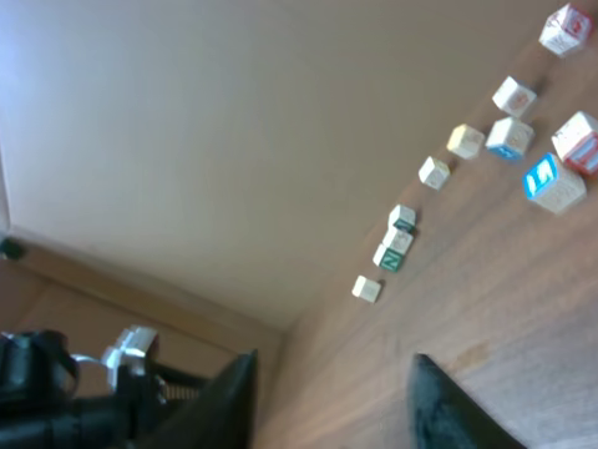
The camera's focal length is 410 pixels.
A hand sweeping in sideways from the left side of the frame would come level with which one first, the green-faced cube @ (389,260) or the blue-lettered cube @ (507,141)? the green-faced cube
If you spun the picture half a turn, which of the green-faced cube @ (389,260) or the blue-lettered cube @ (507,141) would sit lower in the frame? the blue-lettered cube
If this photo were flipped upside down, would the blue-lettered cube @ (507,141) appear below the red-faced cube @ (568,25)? no
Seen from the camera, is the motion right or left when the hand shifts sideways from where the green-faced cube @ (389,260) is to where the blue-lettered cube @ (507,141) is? right
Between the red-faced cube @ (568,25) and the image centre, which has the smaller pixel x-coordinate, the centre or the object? the centre
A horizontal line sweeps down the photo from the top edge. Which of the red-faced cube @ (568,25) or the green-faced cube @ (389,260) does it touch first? the red-faced cube
